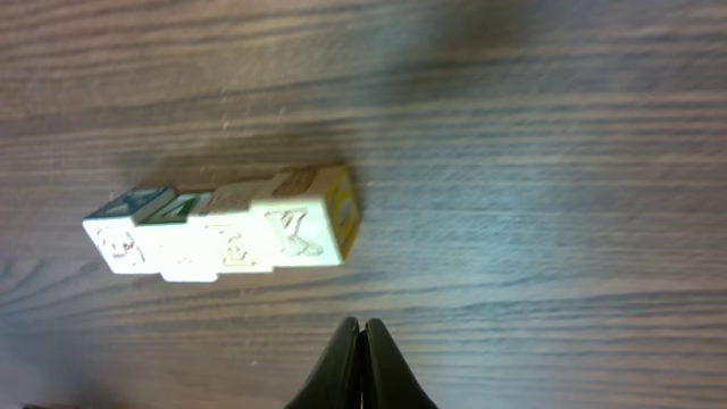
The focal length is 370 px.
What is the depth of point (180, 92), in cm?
15.2
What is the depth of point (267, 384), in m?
0.250
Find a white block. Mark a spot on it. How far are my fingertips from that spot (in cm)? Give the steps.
Where the fingertips would meet: pixel (359, 338), depth ≈ 9.5 cm
White block: pixel (109, 223), depth ≈ 15.8 cm
Ahead = object depth - fingertip depth = 15.8 - 9.5 = 6.3 cm
Right of the fingertips ≈ -10.8 cm
Down from the fingertips ≈ -2.6 cm
Total distance = √(ahead² + right² + down²) = √(6.3² + (-10.8)² + (-2.6)²) = 12.8 cm
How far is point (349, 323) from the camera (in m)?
0.088
